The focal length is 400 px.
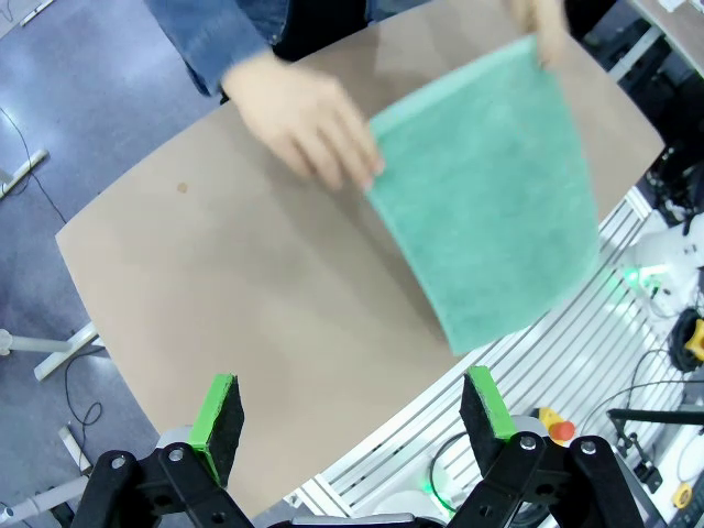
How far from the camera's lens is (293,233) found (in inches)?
24.28

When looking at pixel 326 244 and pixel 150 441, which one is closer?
pixel 326 244

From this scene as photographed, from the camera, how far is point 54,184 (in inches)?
60.20

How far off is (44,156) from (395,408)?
6.795 ft

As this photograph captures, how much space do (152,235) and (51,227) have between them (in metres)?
1.398

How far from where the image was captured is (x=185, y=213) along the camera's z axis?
0.615m

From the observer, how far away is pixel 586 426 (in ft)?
2.317

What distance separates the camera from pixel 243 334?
57.9 centimetres

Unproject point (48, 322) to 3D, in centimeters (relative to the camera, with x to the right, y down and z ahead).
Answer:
(-134.0, 23.1, 139.8)

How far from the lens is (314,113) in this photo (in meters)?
0.350

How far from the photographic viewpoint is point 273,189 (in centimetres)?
63.1

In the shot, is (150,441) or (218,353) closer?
(218,353)

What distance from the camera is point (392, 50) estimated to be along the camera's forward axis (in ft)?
2.330

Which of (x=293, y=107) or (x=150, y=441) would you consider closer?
(x=293, y=107)

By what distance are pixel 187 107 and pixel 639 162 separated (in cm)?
176.6

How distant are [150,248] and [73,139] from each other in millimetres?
1581

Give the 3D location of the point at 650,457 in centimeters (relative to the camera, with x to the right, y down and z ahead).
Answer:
(72.7, 45.2, 69.4)
